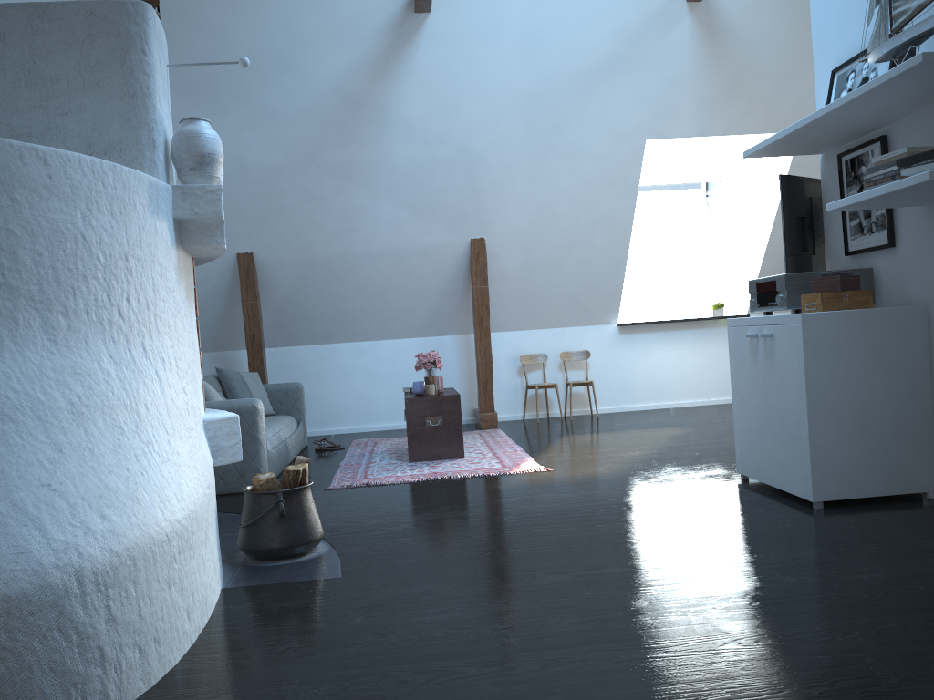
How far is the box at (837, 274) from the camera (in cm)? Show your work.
Edges: (821, 274), (851, 272)
True size ≈ 15.0 cm
Size in the image = √((851 - 821)² + (274 - 272)²) = 30 px
Focal length ≈ 810 px
Depth = focal length × true size / size in the image = 810 × 15.0 / 30 = 405.0 cm
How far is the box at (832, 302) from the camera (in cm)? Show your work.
Edges: (801, 303), (872, 298)
True size ≈ 35.2 cm
Size in the image = √((872 - 801)² + (303 - 298)²) = 71 px
Depth = focal length × true size / size in the image = 810 × 35.2 / 71 = 401.6 cm
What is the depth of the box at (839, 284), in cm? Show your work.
Edges: (812, 284), (860, 282)
True size ≈ 23.7 cm
Size in the image = √((860 - 812)² + (284 - 282)²) = 48 px
Depth = focal length × true size / size in the image = 810 × 23.7 / 48 = 399.9 cm
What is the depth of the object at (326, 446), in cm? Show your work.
Edges: (314, 450), (343, 447)
True size ≈ 26.4 cm
Size in the image = √((343 - 314)² + (450 - 447)²) = 29 px
Depth = focal length × true size / size in the image = 810 × 26.4 / 29 = 737.4 cm
